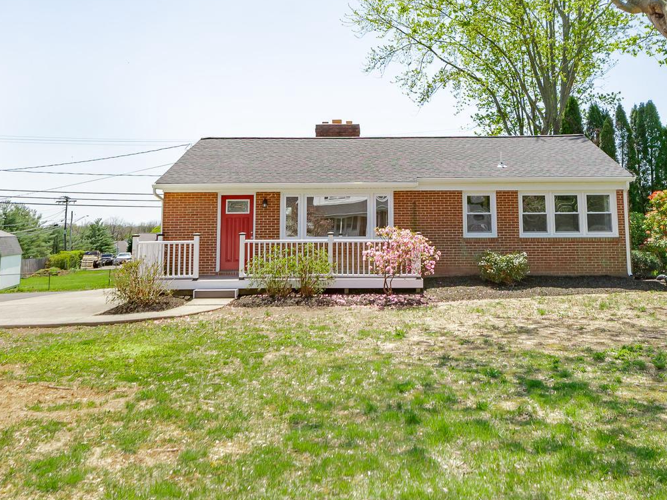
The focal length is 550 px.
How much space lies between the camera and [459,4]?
22329mm

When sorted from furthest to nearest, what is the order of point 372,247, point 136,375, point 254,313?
1. point 372,247
2. point 254,313
3. point 136,375

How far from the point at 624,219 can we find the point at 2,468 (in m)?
15.9

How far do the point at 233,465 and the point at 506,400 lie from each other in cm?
264

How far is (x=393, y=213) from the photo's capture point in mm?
16491

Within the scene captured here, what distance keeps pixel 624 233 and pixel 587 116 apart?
989cm

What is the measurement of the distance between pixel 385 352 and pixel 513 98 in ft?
78.2

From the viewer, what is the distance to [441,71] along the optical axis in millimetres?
28302

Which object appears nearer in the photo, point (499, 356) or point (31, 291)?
point (499, 356)

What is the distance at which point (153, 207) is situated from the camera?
2008 inches

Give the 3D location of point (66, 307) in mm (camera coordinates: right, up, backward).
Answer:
(-5869, -1168, -13445)

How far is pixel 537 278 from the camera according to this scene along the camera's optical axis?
15.6m

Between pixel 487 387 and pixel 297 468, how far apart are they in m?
2.58

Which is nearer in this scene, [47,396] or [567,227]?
[47,396]

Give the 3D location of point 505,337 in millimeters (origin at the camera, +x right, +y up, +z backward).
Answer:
(2685, -1287, -8456)

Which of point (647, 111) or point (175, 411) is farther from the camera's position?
point (647, 111)

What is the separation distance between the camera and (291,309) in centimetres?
1190

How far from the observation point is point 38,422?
5288mm

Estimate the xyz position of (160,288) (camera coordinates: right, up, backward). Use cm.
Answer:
(-363, -73, -1268)

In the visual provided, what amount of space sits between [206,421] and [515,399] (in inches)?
113

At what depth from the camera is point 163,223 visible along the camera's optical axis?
16.6m

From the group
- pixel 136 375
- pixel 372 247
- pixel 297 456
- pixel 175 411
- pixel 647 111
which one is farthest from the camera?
pixel 647 111

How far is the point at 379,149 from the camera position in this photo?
61.0 ft
